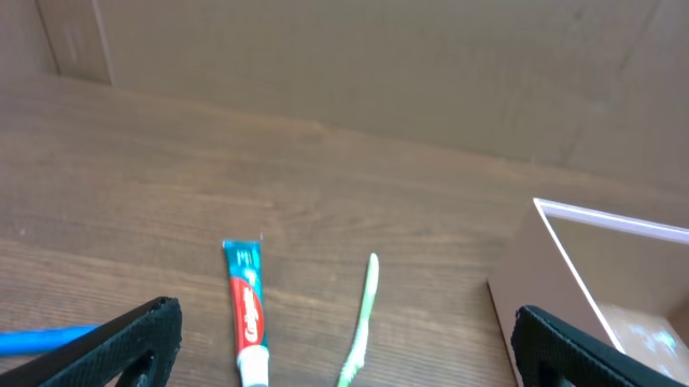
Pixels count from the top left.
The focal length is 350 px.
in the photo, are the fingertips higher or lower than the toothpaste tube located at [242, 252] Lower
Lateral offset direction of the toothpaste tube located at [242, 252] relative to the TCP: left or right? Left
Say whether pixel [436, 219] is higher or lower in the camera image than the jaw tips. Higher
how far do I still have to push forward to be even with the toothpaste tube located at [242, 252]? 19.1 cm
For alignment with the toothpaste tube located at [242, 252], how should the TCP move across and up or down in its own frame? Left 9.3 cm; down 11.5 cm
